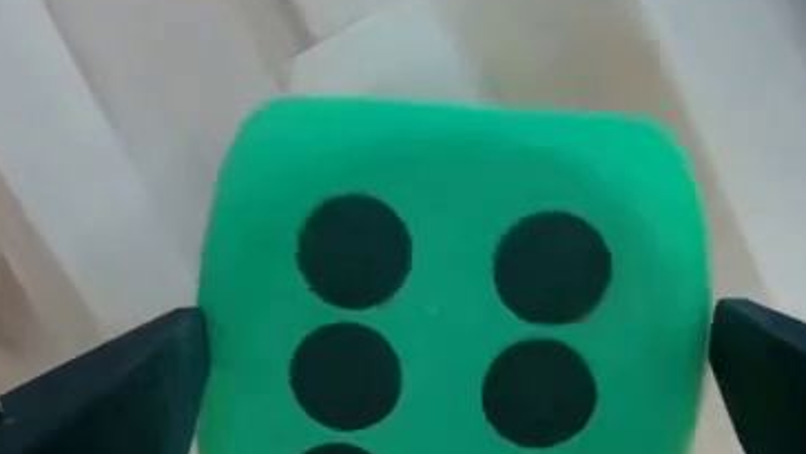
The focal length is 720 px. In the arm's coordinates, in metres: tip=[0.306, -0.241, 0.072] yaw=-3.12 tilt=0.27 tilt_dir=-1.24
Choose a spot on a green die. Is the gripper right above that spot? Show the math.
Green die: pixel (452, 271)
Going straight down, the gripper lands at: (476, 347)
Gap right in the image ≈ -0.004 m
Gap up in the image ≈ 0.012 m
Image right, in the arm's axes = (cos(yaw), sin(yaw)) = (cos(-3.12), sin(-3.12)) = (-1.000, -0.022)
Image up, in the arm's axes = (-sin(yaw), cos(yaw)) = (0.022, -1.000)
Move = gap right × image right + gap up × image up = -0.004 × (-1.000, -0.022) + 0.012 × (0.022, -1.000) = (0.004, -0.012) m
Goal = tip + move = (0.306, -0.241) + (0.004, -0.012) = (0.310, -0.253) m
Distance to move = √(0.004² + (-0.012)²) = 0.013 m
Lined up (within 0.02 m)? 0.013 < 0.02, so yes
